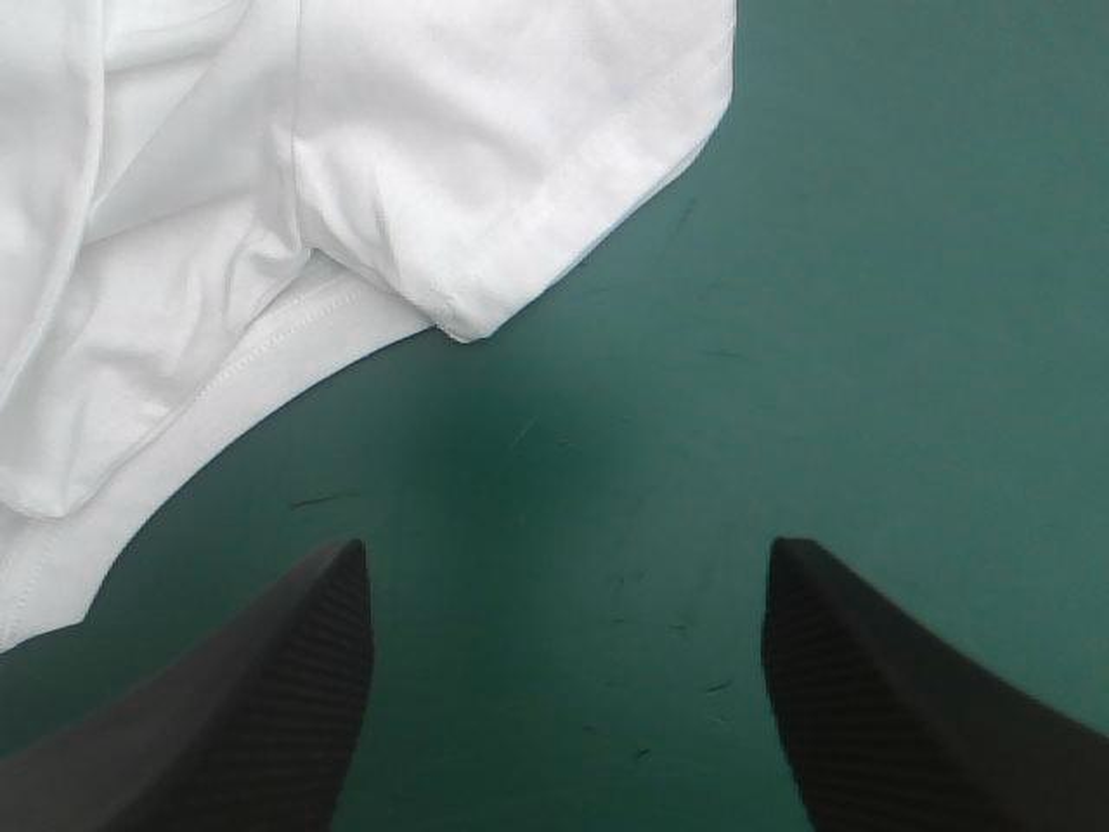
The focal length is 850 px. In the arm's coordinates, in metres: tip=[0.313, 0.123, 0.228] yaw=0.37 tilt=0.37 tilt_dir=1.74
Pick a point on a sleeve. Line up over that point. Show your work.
Sleeve: at (501, 224)
Going straight down, the gripper lands at: (518, 479)
Gap right in the image: about -0.008 m
Gap up in the image: about 0.077 m
Image right, in the arm's axes = (cos(yaw), sin(yaw)) = (cos(0.37), sin(0.37)) = (0.932, 0.362)
Image up, in the arm's axes = (-sin(yaw), cos(yaw)) = (-0.362, 0.932)
Move = gap right * image right + gap up * image up = -0.008 * (0.932, 0.362) + 0.077 * (-0.362, 0.932) = (-0.035, 0.069) m
Goal = tip + move = (0.313, 0.123) + (-0.035, 0.069) = (0.278, 0.192) m
Length of the move = sqrt((-0.035)^2 + 0.069^2) = 0.077 m
Lined up before moving (within 0.02 m)? 0.077 >= 0.02, so no
